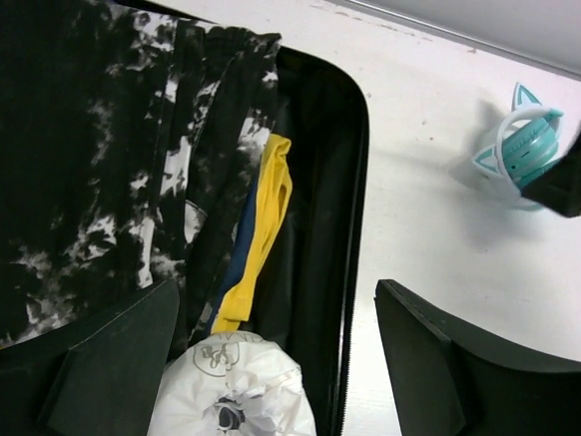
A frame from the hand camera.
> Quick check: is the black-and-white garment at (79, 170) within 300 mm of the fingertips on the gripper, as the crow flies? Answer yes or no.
yes
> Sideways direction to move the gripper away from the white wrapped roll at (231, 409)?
right
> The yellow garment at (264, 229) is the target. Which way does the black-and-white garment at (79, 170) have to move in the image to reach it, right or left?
right
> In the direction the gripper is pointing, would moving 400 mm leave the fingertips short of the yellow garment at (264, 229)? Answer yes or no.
no
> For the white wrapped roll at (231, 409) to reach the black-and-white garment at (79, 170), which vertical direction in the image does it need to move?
up
